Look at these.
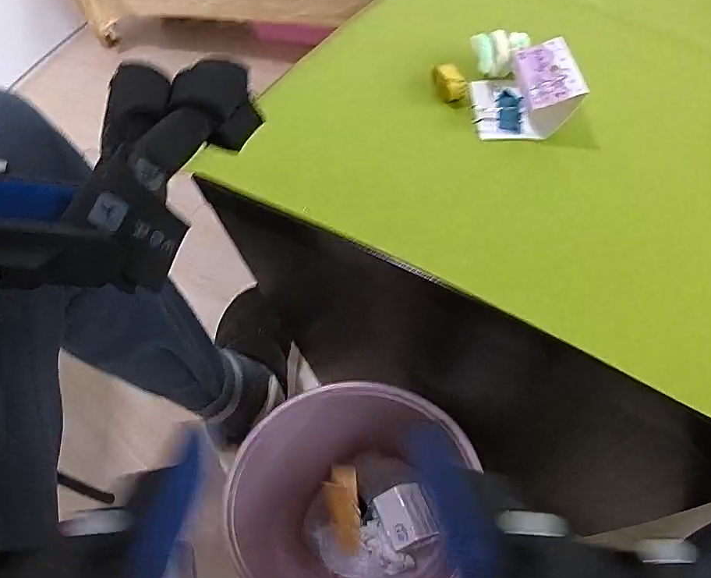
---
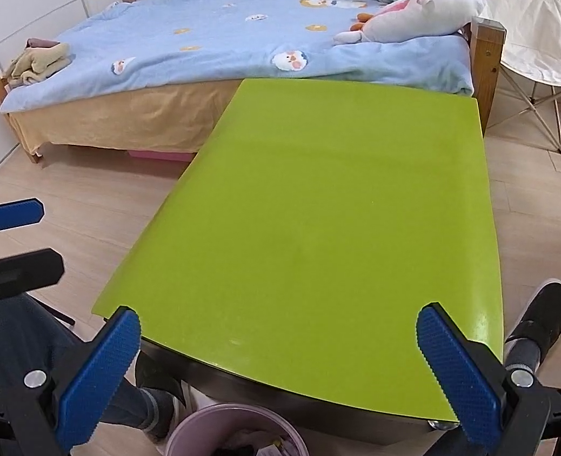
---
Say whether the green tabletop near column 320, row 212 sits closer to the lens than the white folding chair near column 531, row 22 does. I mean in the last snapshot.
Yes

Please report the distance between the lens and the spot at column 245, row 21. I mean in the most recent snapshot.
100.1 cm

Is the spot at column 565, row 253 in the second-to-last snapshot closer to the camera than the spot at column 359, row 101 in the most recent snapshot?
Yes

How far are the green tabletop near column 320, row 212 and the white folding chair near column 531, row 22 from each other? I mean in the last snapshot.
139.7 cm

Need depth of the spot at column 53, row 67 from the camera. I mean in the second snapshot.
106.9 cm

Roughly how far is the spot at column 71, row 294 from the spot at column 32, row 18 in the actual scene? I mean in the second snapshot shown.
188.4 cm

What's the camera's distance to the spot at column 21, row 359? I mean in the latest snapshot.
25.0 cm

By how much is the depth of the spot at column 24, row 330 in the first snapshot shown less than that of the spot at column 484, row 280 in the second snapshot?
9.8 cm

